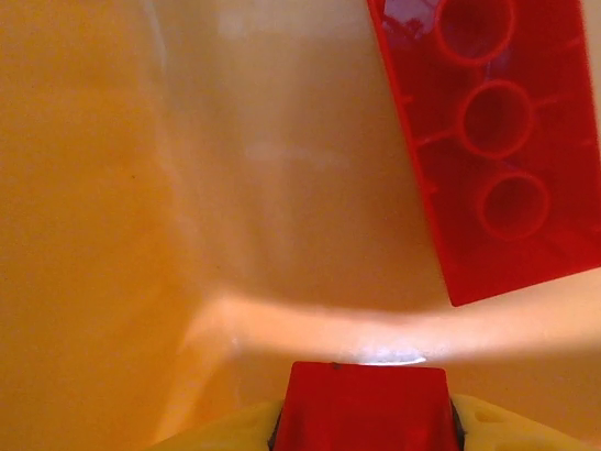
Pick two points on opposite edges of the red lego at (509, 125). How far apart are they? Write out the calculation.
Real size ≈ 3.2 cm
Endpoints: (410, 153), (592, 103)
Size in the image = √((592 − 410)² + (153 − 103)²) = 189 px
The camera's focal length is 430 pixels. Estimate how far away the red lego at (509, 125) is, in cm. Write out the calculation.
Distance from the camera = focal length × real size ÷ size in the image = 430 × 3.2 ÷ 189 = 7.3 cm
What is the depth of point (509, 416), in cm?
7.8
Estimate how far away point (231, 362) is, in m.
0.116
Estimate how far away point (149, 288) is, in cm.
9.2
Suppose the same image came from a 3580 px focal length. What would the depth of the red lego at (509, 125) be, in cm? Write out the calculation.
Distance from the camera = focal length × real size ÷ size in the image = 3580 × 3.2 ÷ 189 = 60.6 cm
